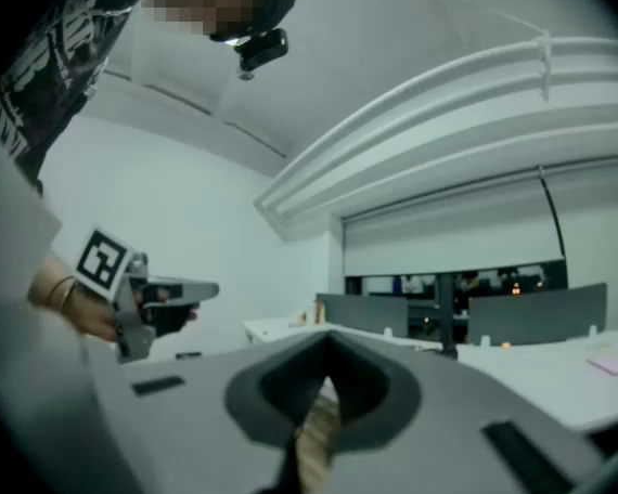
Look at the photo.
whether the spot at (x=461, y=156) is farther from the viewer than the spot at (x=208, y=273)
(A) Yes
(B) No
(B) No
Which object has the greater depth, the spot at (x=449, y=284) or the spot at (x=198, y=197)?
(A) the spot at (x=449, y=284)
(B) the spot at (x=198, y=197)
(B) the spot at (x=198, y=197)
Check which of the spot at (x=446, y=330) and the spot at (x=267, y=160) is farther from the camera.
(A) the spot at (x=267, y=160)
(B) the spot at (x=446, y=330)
(A) the spot at (x=267, y=160)
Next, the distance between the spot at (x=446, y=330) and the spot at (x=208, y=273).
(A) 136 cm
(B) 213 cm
(B) 213 cm
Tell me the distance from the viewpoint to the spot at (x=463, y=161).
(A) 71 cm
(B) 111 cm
(A) 71 cm
